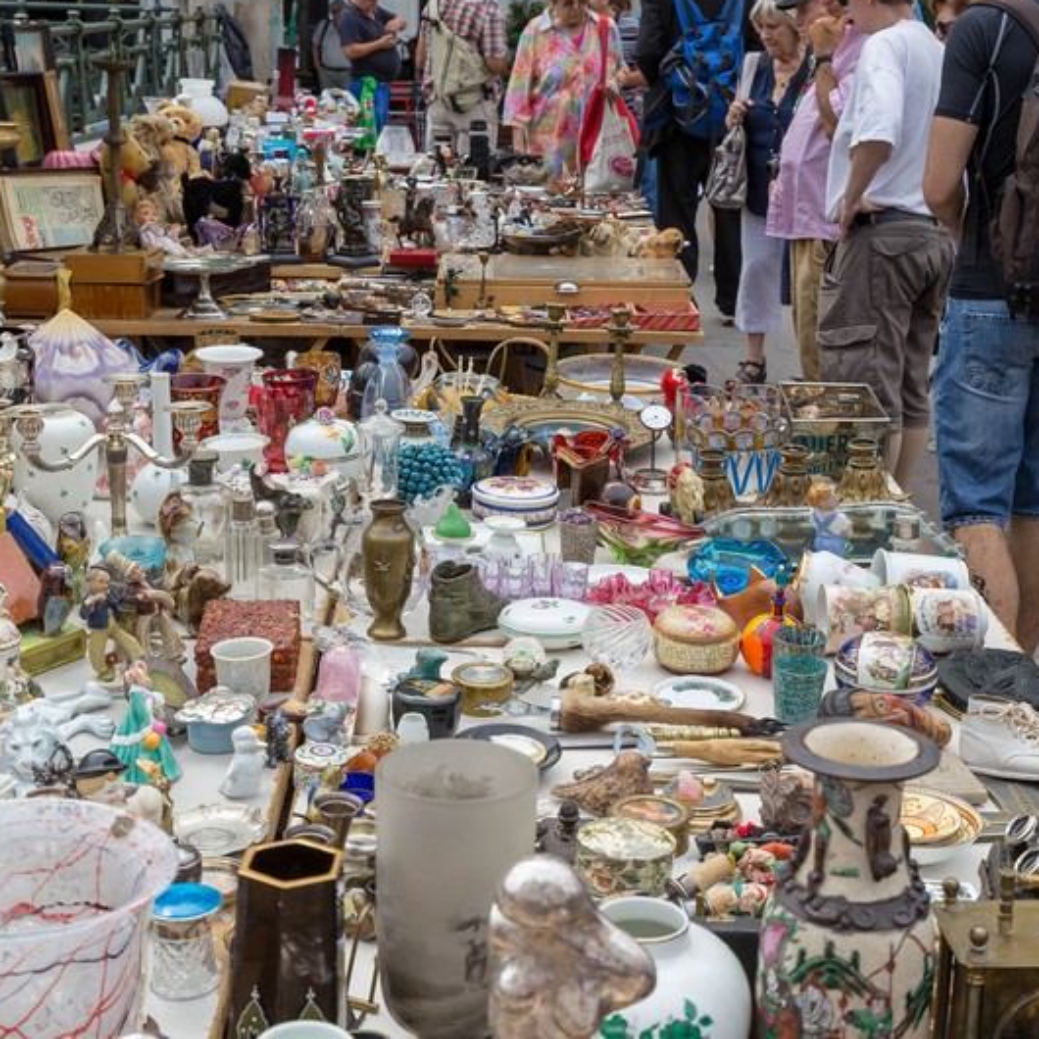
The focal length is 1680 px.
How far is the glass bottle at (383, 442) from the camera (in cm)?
338.1
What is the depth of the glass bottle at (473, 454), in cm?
353.5
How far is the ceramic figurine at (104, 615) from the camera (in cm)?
242.1
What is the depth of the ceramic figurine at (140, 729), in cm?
211.3
